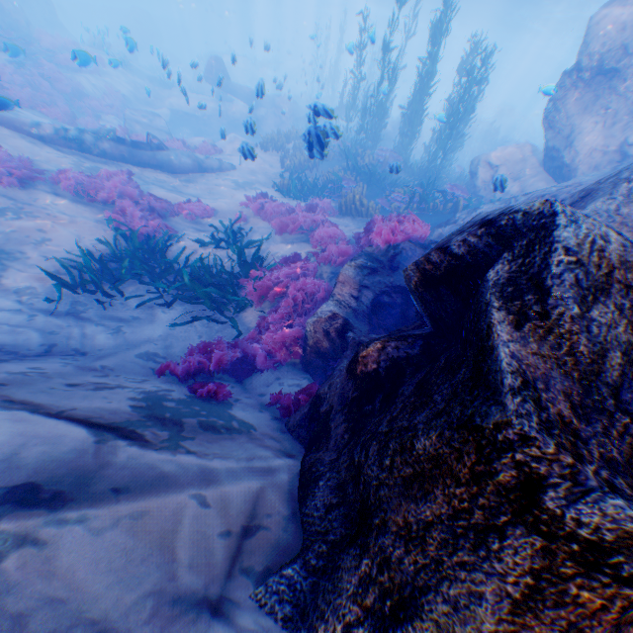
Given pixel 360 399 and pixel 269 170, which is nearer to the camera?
pixel 360 399

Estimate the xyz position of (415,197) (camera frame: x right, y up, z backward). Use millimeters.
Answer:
(3646, 4372, -11609)

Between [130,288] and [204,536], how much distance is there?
639 cm

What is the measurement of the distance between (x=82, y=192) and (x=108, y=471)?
954 cm

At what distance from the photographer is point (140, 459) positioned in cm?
203

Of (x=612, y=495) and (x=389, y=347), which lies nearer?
(x=612, y=495)

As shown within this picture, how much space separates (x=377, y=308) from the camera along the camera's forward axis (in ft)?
18.0

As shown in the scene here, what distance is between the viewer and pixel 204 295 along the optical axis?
20.7 ft

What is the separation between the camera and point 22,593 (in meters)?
1.13

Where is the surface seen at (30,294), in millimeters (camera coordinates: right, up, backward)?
(-5428, 422, -6000)

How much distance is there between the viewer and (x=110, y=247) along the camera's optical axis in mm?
7102

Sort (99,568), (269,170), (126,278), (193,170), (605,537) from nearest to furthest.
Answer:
(605,537) → (99,568) → (126,278) → (193,170) → (269,170)

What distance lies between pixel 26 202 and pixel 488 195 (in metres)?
15.2

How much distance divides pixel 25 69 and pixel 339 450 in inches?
990

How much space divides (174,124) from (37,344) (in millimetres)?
25017

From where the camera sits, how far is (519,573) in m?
1.21

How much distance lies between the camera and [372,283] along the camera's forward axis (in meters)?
5.71

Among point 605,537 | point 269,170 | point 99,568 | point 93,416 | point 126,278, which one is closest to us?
point 605,537

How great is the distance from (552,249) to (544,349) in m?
0.55

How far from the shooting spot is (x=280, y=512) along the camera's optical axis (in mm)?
2164

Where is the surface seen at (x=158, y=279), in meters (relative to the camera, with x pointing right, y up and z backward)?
(-3.32, 0.78, -6.66)

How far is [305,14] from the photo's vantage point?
71312mm

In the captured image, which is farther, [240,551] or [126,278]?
[126,278]
